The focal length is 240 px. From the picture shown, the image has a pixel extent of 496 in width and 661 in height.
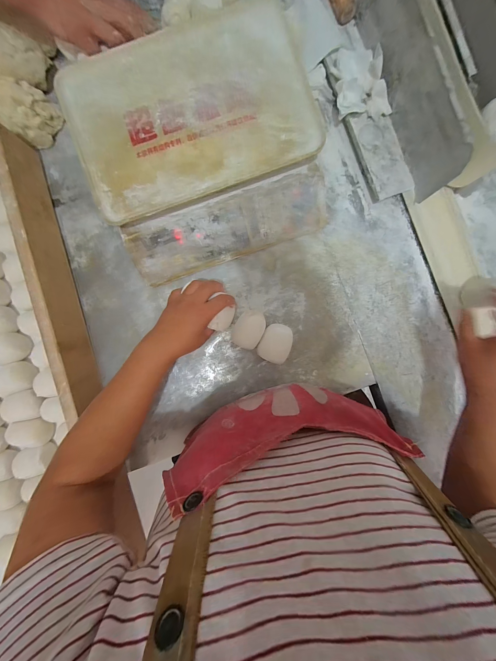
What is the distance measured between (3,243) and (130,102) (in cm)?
31.8

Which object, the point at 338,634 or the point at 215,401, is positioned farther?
the point at 215,401

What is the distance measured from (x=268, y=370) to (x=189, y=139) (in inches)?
14.82

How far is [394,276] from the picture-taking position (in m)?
0.432

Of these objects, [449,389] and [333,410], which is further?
[449,389]

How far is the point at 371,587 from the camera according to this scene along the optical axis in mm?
162

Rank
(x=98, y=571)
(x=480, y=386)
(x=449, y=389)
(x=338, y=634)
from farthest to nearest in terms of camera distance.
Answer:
(x=449, y=389) > (x=480, y=386) > (x=98, y=571) > (x=338, y=634)

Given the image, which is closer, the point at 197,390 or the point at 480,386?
the point at 480,386

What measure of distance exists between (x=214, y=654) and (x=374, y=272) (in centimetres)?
49.1

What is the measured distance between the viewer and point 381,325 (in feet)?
1.415

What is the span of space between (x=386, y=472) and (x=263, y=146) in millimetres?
429

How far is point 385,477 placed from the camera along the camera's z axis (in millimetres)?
230

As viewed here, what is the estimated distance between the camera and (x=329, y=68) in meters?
0.415

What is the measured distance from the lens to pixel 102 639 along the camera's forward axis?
154mm

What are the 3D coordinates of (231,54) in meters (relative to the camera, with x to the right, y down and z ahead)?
(-0.023, -0.389, 0.331)

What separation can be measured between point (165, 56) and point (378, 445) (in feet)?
1.917

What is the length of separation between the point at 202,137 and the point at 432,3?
1.223 feet

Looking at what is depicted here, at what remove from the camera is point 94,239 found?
43.2cm

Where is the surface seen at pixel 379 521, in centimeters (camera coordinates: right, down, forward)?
(11.0, 16.1, 19.8)

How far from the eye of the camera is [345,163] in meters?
0.431

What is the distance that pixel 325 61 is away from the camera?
0.413 meters

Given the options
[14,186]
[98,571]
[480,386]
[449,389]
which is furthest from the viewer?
[449,389]

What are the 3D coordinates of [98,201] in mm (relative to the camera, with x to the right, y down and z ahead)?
(-212, -183, 334)
